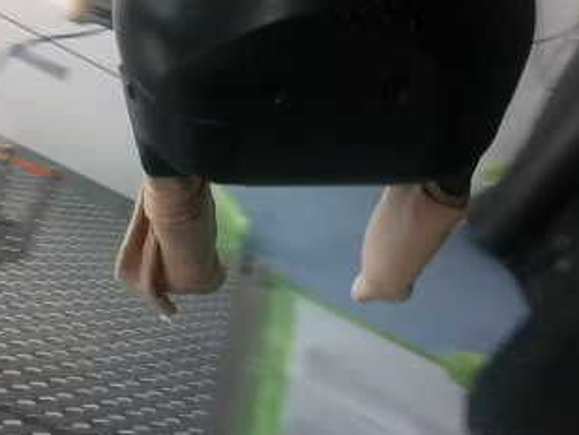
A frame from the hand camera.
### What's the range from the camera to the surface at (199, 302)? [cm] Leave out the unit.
59.4

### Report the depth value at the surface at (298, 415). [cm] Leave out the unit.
51.6

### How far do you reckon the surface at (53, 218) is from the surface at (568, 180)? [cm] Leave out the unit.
92.3

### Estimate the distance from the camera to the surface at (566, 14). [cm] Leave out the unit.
123.4

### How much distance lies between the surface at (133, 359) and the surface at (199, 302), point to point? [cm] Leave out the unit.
13.8

